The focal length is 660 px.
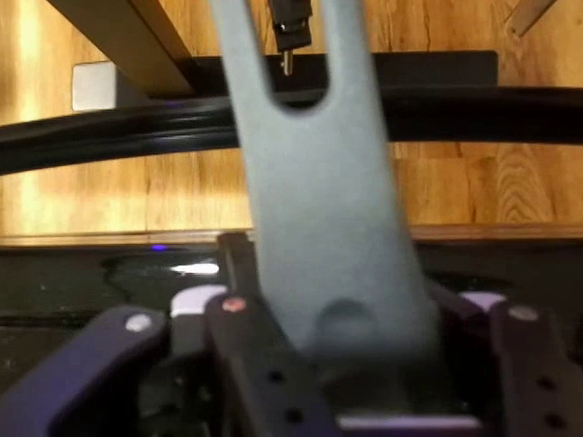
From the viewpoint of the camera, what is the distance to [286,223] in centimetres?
13.7

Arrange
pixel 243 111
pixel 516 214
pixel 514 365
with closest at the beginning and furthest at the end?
pixel 514 365
pixel 243 111
pixel 516 214

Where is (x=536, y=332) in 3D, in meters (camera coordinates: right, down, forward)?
(0.041, 0.019, 0.121)

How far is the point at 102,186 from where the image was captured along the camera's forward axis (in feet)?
3.685

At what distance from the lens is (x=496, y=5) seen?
112.6 cm

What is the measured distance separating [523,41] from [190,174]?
57.2cm

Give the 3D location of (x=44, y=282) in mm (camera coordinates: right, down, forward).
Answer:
(-83, 22, 214)

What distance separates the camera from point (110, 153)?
0.971 feet

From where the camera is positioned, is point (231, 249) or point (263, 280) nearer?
point (263, 280)

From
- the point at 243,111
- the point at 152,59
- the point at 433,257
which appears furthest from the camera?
the point at 152,59

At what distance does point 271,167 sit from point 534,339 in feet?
0.186

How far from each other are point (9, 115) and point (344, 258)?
114.0cm

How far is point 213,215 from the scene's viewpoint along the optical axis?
3.664 feet

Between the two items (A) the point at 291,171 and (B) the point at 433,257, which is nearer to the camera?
(A) the point at 291,171

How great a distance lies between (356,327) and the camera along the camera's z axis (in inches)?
5.38

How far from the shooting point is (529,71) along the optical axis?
1122 millimetres

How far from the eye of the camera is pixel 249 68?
0.135 meters

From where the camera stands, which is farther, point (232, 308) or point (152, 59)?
point (152, 59)

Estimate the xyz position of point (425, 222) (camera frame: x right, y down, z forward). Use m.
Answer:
(0.211, 0.006, 1.114)

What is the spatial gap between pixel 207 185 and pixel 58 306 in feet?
2.987

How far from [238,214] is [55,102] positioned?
0.386 metres

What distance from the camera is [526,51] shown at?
112.3 cm

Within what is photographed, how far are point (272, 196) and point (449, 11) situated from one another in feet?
3.529
